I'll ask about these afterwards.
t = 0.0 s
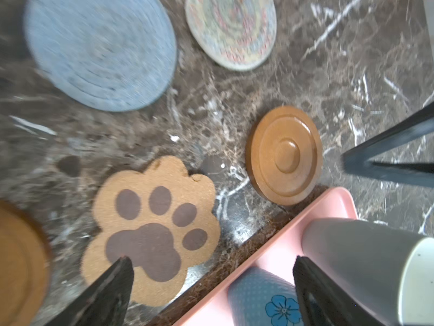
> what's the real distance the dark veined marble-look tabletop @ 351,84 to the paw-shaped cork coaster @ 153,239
Roughly 33cm in a straight line.
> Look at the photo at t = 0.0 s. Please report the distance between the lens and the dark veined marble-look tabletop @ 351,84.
The camera is 27cm from the dark veined marble-look tabletop @ 351,84.
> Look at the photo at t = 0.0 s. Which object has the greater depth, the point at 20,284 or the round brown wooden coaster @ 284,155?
The round brown wooden coaster @ 284,155 is deeper.
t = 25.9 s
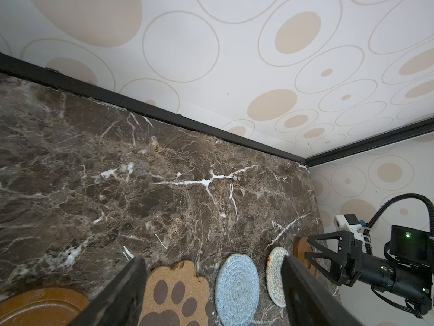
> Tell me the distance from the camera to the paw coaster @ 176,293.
It's about 24cm away.
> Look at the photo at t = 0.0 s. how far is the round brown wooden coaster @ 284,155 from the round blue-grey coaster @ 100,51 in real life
approx 20cm
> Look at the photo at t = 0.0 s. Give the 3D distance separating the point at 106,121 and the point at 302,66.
Approximately 23cm.
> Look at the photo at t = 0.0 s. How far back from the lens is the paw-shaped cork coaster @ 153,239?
Somewhere near 16cm.
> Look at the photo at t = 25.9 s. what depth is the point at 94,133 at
About 24cm from the camera.
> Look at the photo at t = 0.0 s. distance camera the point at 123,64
15cm or so.
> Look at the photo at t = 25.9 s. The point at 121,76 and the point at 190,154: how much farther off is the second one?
About 6cm.
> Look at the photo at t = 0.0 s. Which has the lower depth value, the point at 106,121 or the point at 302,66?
The point at 106,121, by the look of it.
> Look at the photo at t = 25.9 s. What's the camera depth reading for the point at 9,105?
It's roughly 19cm from the lens.
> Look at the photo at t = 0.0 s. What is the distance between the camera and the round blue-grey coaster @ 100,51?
The depth is 14cm.
